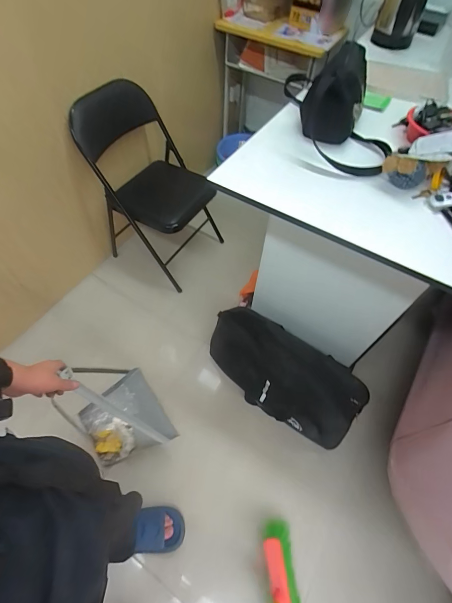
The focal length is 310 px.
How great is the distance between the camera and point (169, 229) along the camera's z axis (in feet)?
4.473

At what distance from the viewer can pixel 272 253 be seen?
3.660 feet

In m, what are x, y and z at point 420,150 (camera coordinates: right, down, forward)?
(0.480, -0.374, 0.775)

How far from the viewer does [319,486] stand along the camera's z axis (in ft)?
3.778

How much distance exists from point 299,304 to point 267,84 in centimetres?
153.6

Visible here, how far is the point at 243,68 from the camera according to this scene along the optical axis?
1922mm

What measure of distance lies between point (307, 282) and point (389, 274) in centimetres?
29.3

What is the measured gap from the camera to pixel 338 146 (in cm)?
84.6

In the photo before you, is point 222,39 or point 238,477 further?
point 222,39

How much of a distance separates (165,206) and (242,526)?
4.246 ft

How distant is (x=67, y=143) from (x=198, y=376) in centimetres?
108.9

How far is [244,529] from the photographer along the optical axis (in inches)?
44.82

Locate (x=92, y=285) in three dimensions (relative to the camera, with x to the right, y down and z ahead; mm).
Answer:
(-668, -79, 1567)

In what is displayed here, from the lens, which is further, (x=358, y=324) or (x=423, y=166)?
(x=358, y=324)

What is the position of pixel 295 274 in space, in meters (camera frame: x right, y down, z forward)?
(0.252, -0.097, 1.134)

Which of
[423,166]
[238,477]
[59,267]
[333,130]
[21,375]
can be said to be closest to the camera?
[21,375]

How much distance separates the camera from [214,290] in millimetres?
1659

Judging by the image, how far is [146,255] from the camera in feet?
5.419

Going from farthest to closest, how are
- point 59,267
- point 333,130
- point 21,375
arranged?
point 59,267 → point 333,130 → point 21,375

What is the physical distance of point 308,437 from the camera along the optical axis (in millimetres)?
1220

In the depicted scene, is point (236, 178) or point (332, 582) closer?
point (236, 178)

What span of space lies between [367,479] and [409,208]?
92.0cm

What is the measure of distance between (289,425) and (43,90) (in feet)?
4.793
